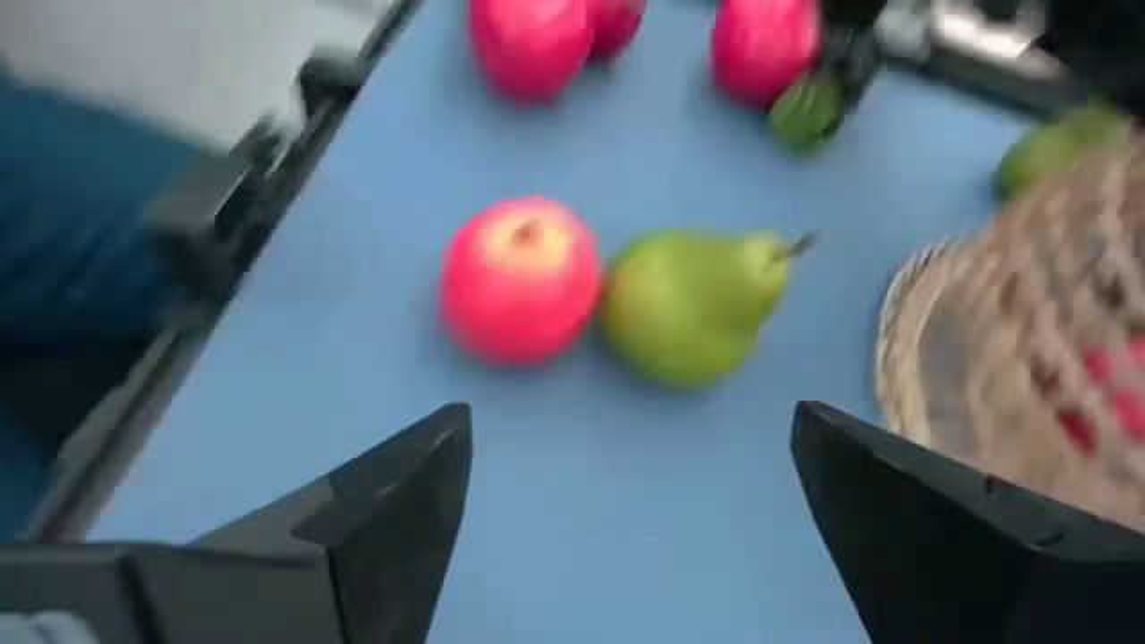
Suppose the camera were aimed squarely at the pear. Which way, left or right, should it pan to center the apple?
left
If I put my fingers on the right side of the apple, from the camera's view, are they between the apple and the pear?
yes
